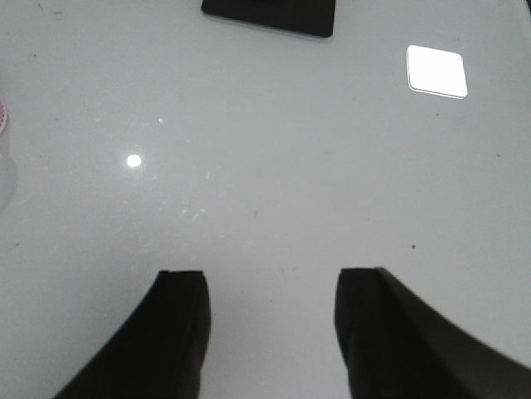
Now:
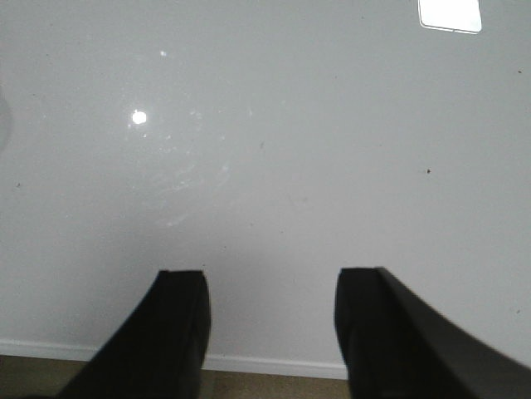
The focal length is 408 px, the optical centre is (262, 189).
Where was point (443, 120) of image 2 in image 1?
[434, 181]
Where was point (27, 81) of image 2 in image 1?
[36, 144]
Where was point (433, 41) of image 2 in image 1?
[422, 106]
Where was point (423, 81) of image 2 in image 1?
[414, 144]
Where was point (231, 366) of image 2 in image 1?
out of view
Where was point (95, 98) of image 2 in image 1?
[101, 160]
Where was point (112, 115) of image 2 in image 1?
[117, 177]
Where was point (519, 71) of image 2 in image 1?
[505, 134]
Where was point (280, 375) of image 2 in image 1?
out of view
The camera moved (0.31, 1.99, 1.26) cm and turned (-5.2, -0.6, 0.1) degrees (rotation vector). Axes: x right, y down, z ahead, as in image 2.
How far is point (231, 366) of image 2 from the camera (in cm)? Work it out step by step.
In image 1: out of view, so can't triangulate
Depth by eye ≈ 29.6 cm
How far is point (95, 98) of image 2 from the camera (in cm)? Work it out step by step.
In image 1: (101, 160)
Lens distortion: small
Without the rotation = (101, 160) rotated by (5.2, 0.6, -0.1) degrees = (104, 123)
Parallax in y = 123 - 98 = 25 px
Pixels from centre = 123 - 189 = -66 px
Depth = (focal length · move down - pixels from centre · move ahead) / parallax = (408 · 1.99 - (-66) · 1.26) / 25 = (811.92 - (-83.16)) / 25 = 895.08 / 25 = 35.8 cm
